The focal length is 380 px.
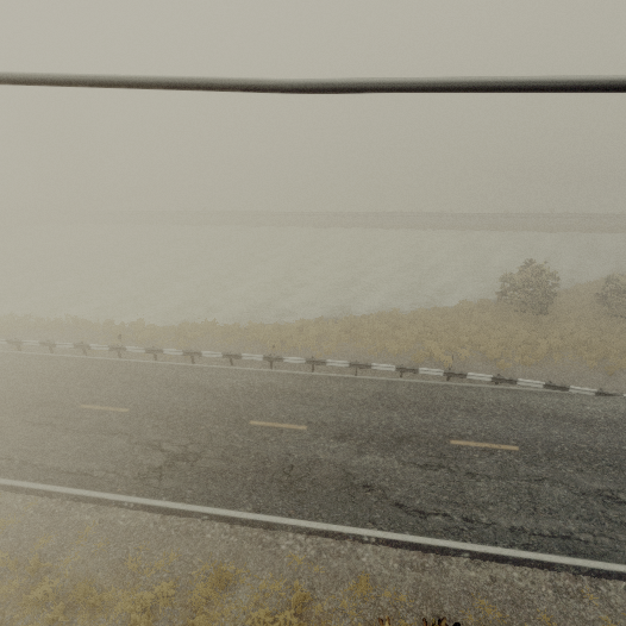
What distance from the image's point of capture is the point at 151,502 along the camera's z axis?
474 inches

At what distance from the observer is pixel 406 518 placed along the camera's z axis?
11.3m

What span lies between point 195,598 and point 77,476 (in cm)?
626

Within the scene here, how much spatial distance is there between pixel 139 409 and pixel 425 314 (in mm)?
15939

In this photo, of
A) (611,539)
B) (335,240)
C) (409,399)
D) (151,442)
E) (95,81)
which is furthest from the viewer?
(335,240)

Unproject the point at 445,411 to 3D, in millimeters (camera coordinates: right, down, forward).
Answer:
(5207, 3805, 15091)

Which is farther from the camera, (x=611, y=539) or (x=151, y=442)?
(x=151, y=442)

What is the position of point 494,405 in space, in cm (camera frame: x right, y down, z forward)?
(724, 363, 1534)

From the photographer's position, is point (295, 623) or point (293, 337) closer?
point (295, 623)

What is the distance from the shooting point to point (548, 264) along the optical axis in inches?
1216

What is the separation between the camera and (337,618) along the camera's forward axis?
9312mm

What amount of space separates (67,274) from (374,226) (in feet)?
102

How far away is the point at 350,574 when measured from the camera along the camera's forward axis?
1016 cm

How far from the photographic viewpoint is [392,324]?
2160 centimetres

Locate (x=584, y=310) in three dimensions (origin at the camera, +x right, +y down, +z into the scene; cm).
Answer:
(1556, -22, 2181)

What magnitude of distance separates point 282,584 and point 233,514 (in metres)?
2.50

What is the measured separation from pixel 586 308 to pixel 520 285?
449cm

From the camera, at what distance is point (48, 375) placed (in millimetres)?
18210

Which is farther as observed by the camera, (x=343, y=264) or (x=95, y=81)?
(x=343, y=264)

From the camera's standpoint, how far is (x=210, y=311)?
84.1 feet

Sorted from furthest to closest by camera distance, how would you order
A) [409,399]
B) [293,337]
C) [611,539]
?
[293,337] > [409,399] > [611,539]
